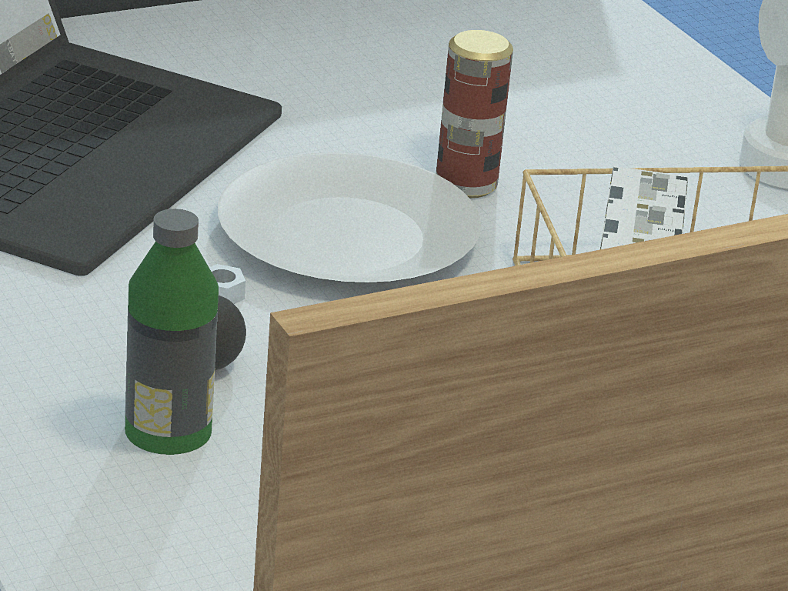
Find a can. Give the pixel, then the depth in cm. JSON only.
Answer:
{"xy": [474, 111], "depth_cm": 199.0}

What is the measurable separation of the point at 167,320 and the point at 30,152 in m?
0.440

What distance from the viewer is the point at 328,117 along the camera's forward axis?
2144mm

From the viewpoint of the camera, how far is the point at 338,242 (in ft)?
6.390

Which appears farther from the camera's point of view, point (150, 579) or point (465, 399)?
point (150, 579)

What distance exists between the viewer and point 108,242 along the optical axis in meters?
1.903

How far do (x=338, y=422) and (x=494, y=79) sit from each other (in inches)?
37.83

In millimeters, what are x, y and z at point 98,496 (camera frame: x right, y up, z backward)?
(-199, -136, -1634)

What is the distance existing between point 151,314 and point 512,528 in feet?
1.794

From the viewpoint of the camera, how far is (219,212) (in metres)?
1.938

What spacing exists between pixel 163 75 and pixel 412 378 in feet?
3.772

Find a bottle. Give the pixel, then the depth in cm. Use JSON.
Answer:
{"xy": [171, 341], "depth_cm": 163.5}

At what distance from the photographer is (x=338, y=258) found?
1925 millimetres

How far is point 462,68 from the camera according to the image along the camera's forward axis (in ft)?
6.479

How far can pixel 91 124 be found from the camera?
2.072 m

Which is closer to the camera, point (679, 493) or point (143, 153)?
point (679, 493)

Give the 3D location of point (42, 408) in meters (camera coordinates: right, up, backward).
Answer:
(-0.249, -0.080, -1.719)

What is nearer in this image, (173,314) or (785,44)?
(173,314)

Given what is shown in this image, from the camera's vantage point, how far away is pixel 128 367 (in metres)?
1.667
